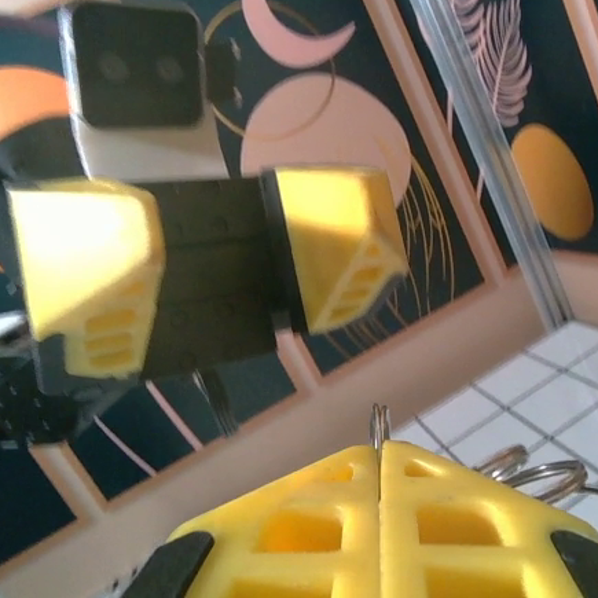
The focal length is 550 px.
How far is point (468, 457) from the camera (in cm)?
68.3
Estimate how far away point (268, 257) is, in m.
0.20
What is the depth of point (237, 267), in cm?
19.6
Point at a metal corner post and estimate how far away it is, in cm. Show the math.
Location: (448, 48)
Edge pixels: (464, 135), (496, 122)
Size in the image = √((496 - 464)² + (135 - 122)²) = 35 px
Physical size ≈ 5.2 cm
Depth = focal length · physical size / size in the image = 550 · 5.2 / 35 = 81.7 cm
